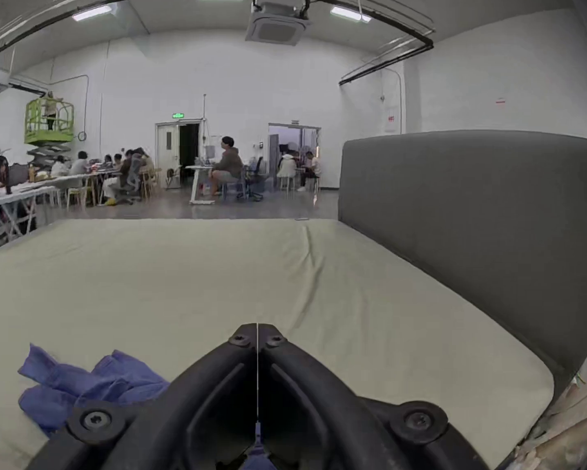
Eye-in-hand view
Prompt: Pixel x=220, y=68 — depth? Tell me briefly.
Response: Around 5.52 metres.

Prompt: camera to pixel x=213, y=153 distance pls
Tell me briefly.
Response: Estimated at 6.13 metres.

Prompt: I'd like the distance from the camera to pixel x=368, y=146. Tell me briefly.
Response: Depth: 1.09 metres.

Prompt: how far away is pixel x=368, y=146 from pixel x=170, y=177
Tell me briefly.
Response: I get 6.46 metres.

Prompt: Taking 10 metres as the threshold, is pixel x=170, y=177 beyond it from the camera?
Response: Nope

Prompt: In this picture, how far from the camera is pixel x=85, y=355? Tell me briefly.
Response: That's 0.28 metres.

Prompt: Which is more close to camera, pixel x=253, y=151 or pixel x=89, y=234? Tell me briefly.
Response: Pixel x=89, y=234, I think.

